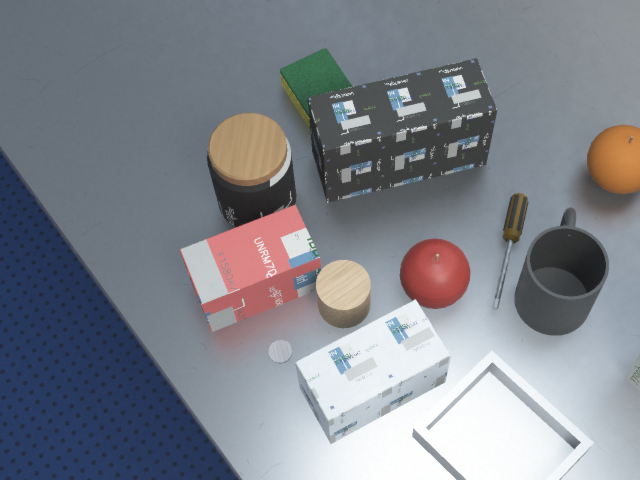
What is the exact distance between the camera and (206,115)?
1.144 m

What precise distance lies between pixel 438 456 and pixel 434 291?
15.2cm

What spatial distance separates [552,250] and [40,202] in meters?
0.527

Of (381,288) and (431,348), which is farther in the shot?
(381,288)

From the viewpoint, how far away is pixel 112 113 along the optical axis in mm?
1150

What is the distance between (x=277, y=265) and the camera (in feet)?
3.219

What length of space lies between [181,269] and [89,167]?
0.528ft

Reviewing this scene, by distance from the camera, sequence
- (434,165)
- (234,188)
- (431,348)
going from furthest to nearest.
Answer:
(434,165) > (234,188) > (431,348)

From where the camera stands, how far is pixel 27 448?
1.753 meters

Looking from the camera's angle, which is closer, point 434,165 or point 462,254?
point 462,254

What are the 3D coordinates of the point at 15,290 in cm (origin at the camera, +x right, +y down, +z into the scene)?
(-54.5, 9.0, 188.3)

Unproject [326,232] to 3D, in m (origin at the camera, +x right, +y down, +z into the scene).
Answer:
(0.007, -0.008, 1.075)

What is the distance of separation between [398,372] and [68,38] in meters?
0.565

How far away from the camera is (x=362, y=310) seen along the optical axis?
3.301 feet

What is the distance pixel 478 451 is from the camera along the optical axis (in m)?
0.966

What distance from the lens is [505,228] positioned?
105.5 centimetres

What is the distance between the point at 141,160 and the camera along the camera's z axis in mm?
1122
